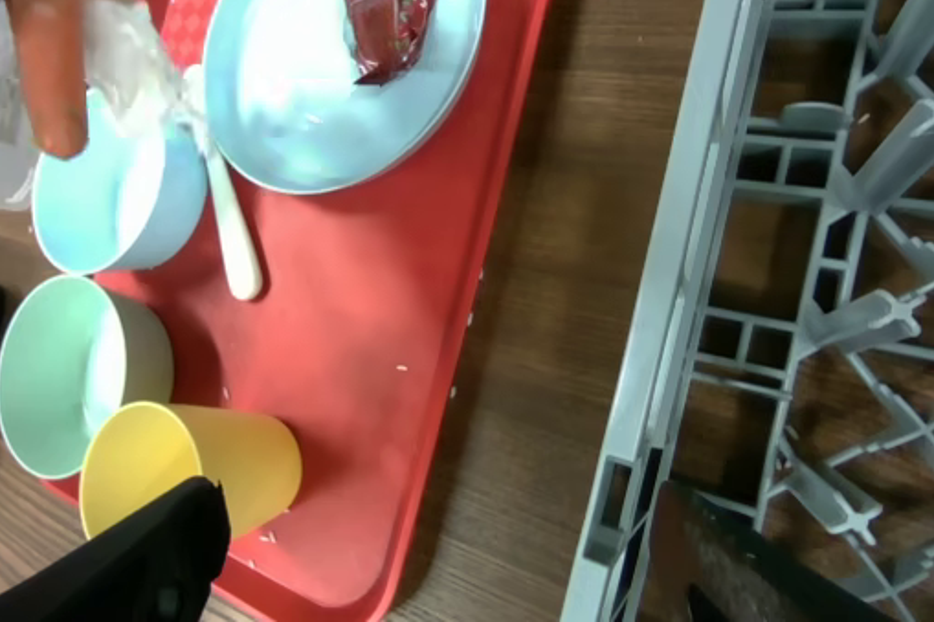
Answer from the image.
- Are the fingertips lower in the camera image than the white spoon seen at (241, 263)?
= Yes.
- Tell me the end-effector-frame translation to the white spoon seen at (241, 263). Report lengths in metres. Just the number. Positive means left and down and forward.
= [0.113, 0.058, 0.248]
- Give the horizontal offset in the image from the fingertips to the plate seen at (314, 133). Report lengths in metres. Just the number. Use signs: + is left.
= 0.071
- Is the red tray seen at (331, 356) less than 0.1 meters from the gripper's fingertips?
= No.
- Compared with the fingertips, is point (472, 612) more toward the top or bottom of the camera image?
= Bottom.
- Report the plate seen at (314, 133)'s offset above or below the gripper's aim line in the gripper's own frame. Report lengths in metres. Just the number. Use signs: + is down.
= -0.010
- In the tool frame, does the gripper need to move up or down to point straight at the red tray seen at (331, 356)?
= down
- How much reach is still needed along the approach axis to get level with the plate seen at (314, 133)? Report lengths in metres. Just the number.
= 0.281
